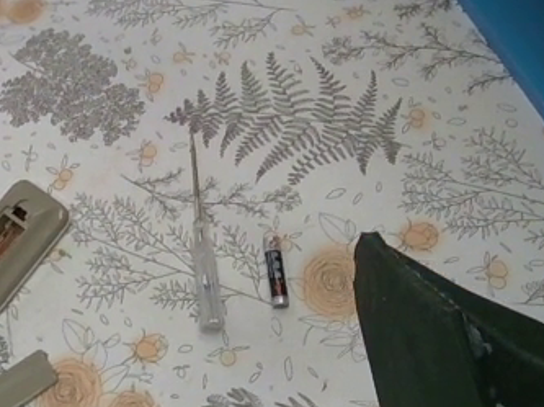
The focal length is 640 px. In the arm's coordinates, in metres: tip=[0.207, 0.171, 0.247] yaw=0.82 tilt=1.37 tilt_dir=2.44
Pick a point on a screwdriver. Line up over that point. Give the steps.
Screwdriver: at (206, 281)
Going straight down, the gripper lands at: (270, 405)
Gap right in the picture ≈ -0.034 m
Gap up in the picture ≈ 0.071 m
Picture right, in the arm's axes = (cos(yaw), sin(yaw)) = (cos(0.82), sin(0.82)) = (0.682, 0.731)
Picture up, in the arm's axes = (-sin(yaw), cos(yaw)) = (-0.731, 0.682)
Move = gap right × picture right + gap up × picture up = -0.034 × (0.682, 0.731) + 0.071 × (-0.731, 0.682) = (-0.075, 0.024) m
Target = tip + move = (0.207, 0.171) + (-0.075, 0.024) = (0.132, 0.195) m
Distance to move = √((-0.075)² + 0.024²) = 0.079 m
Lined up already (within 0.02 m)? 0.079 ≥ 0.02, so no
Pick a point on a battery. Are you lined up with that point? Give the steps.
Battery: at (272, 244)
Going straight down, the gripper lands at: (270, 405)
Gap right in the picture ≈ 0.007 m
Gap up in the picture ≈ 0.094 m
Picture right, in the arm's axes = (cos(yaw), sin(yaw)) = (cos(0.82), sin(0.82)) = (0.682, 0.731)
Picture up, in the arm's axes = (-sin(yaw), cos(yaw)) = (-0.731, 0.682)
Move = gap right × picture right + gap up × picture up = 0.007 × (0.682, 0.731) + 0.094 × (-0.731, 0.682) = (-0.064, 0.069) m
Target = tip + move = (0.207, 0.171) + (-0.064, 0.069) = (0.143, 0.240) m
Distance to move = √((-0.064)² + 0.069²) = 0.094 m
Lined up (within 0.02 m)? 0.094 ≥ 0.02, so no
